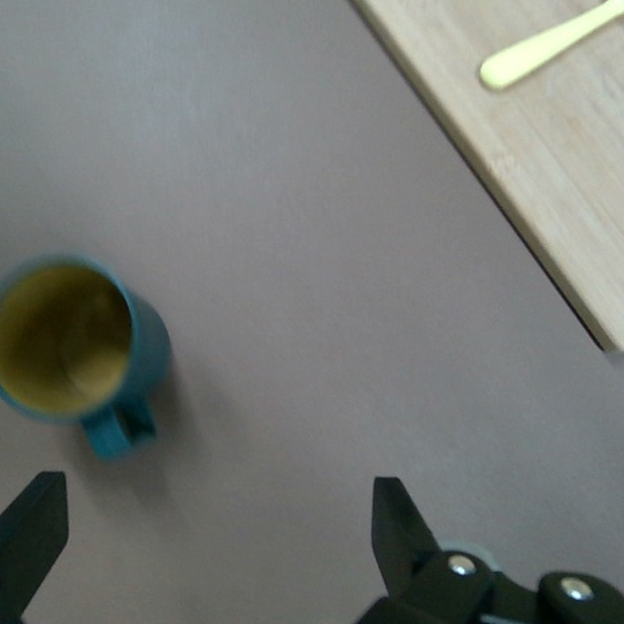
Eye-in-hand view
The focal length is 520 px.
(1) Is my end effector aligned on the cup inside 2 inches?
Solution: Nope.
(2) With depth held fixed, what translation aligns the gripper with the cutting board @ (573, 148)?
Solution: Right 8.9 inches, up 6.0 inches.
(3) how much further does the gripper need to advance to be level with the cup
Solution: Approx. 7.6 inches.
